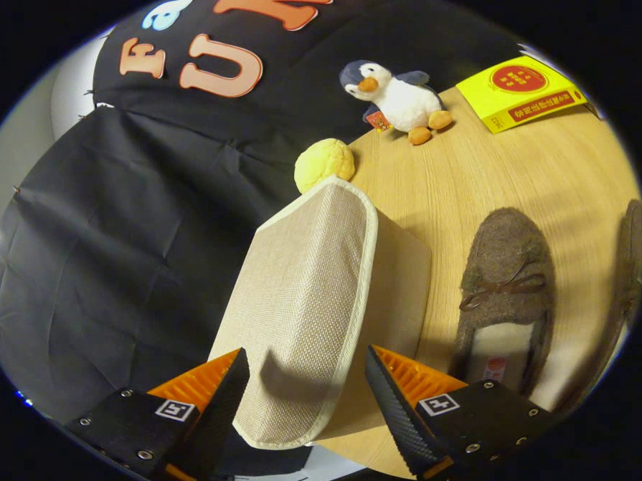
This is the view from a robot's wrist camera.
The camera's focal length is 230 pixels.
Input: In this picture, how far from the camera is the plush penguin near column 399, row 96?
Output: 0.320 metres
Input: Which is more close to camera, the beige fabric storage box near column 396, row 289 or point column 162, row 308?
Output: The beige fabric storage box near column 396, row 289
Input: Is the wooden table near column 485, row 175 farther from the camera than the yellow round soft toy near column 324, row 163, or is it the other way around?
Output: The yellow round soft toy
Input: How far off is point column 196, row 230 from whoever took this picture?
Output: 0.784 metres
